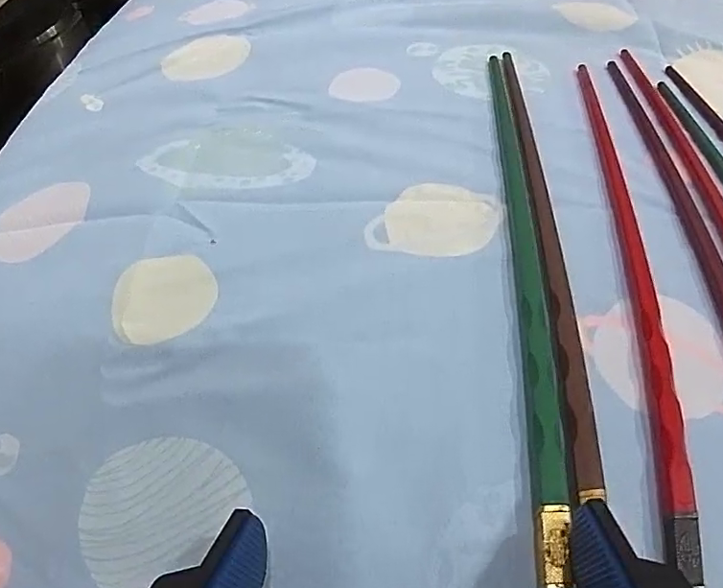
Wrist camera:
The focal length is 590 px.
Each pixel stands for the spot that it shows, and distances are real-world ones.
* **direct distance the point at (458, 144)–the point at (413, 106):** 3.0 centimeters
* **the point at (26, 317) depth (from camera):** 17.9 centimeters
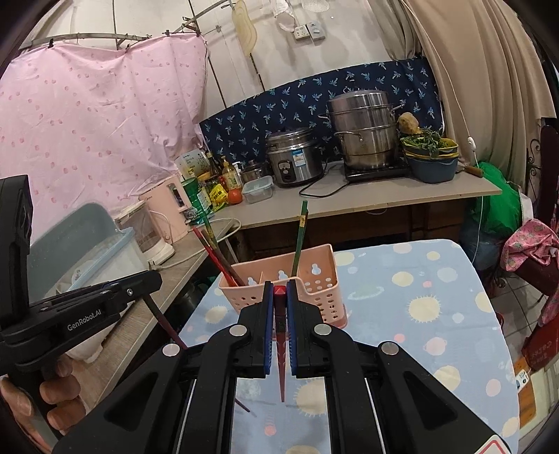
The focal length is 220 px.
* **direct distance the point at (282, 277)–the point at (121, 127):** 95.8 centimeters
* **the point at (282, 277) depth (from camera):** 37.9 centimeters
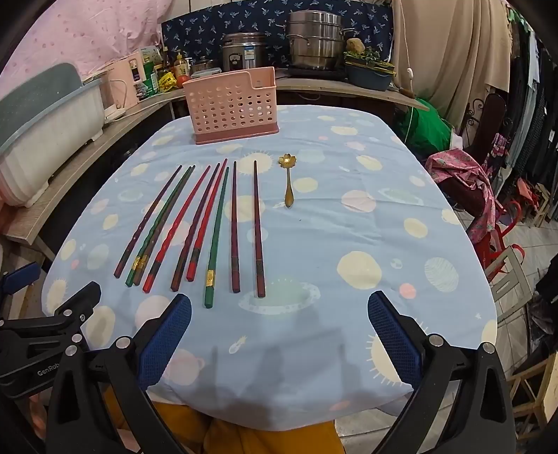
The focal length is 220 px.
* **direct distance the point at (183, 203)–the point at (356, 163):** 28.8 centimeters
* **the point at (427, 163) depth (from camera):** 86.1 centimeters
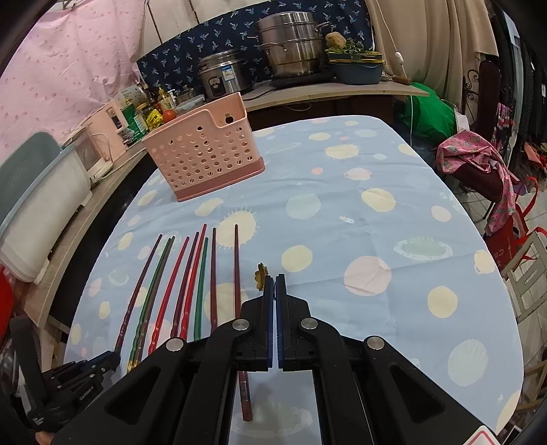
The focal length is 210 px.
* **direct distance the point at (280, 249)–the point at (399, 233):** 14.4 centimeters
* **the point at (120, 322) depth (from camera):** 22.8 centimeters
